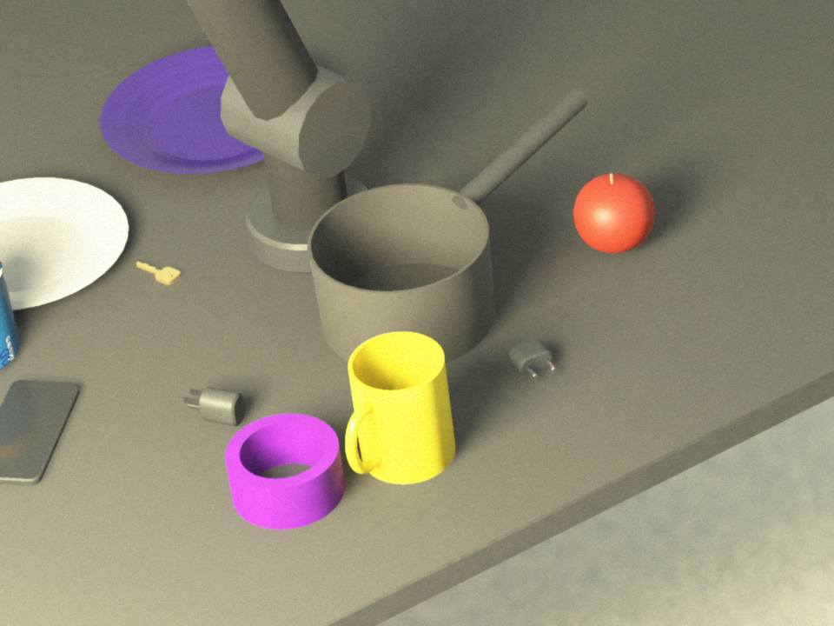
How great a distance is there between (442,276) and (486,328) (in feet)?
0.323

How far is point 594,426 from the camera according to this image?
113.04 inches

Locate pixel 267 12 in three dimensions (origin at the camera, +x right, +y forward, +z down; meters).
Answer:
(-0.137, 2.914, -0.274)

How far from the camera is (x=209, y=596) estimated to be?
2745mm

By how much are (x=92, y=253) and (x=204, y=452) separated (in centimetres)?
33.3

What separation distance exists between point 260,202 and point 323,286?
0.222 m

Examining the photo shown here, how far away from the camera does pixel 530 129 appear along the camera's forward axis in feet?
10.013

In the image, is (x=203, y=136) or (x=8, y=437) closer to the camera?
(x=8, y=437)

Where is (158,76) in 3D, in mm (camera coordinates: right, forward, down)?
(-273, 3369, -249)

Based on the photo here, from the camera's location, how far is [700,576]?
3.655 meters

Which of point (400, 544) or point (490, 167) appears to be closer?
point (400, 544)

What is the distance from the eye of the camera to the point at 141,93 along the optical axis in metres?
3.351

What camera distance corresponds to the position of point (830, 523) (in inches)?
145.74

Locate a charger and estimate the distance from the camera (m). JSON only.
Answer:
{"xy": [532, 357], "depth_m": 2.929}

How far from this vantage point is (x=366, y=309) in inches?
115.01

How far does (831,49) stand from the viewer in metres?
3.309

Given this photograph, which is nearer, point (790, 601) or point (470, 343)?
point (470, 343)

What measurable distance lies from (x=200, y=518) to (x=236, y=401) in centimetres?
13.2
